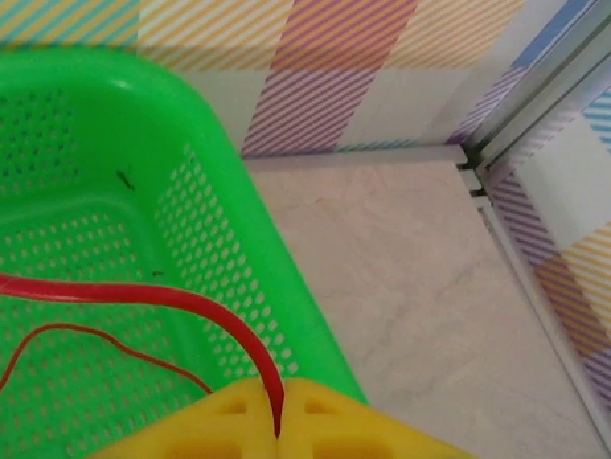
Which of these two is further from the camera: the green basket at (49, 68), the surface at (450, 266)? surface at (450, 266)
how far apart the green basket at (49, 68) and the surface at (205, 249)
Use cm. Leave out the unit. 12.5
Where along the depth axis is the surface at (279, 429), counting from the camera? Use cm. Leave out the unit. 7.4
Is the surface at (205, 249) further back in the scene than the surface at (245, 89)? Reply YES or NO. NO
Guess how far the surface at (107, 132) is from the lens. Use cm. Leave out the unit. 29.8
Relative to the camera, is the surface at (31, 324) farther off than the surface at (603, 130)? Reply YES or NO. NO
